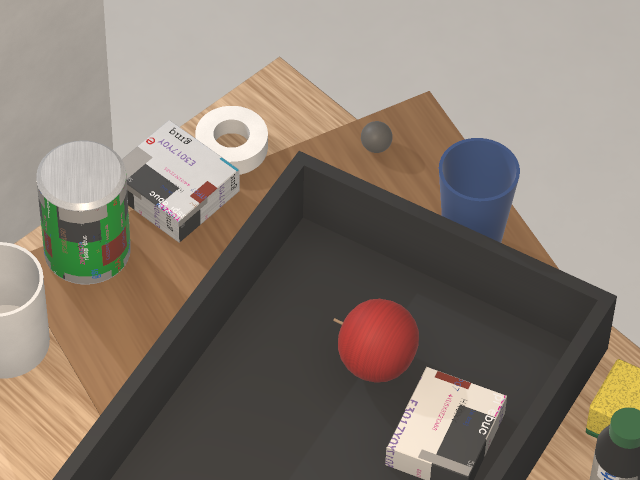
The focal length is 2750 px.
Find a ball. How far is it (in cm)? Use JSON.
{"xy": [376, 137], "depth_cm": 240.8}
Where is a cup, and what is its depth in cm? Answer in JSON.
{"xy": [478, 185], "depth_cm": 233.7}
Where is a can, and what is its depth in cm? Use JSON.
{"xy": [84, 212], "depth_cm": 225.2}
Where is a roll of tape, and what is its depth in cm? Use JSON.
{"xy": [236, 125], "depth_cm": 243.0}
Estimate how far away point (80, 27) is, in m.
2.73
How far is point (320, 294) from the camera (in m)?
2.33
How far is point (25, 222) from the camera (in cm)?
288.2
